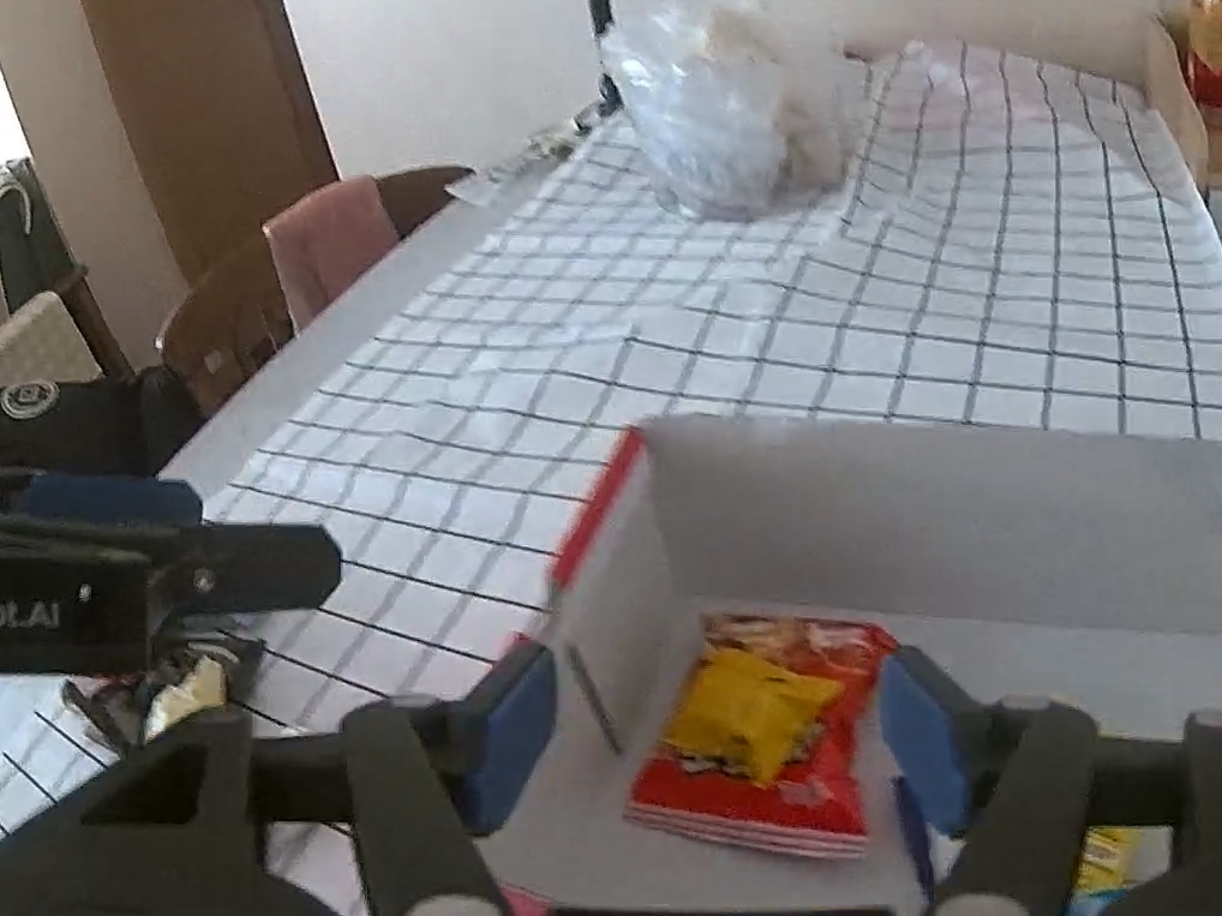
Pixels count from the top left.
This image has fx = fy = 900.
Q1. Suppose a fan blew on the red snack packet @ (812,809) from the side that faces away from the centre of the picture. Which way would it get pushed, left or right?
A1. left

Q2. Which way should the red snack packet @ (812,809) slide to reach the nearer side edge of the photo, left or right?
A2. right

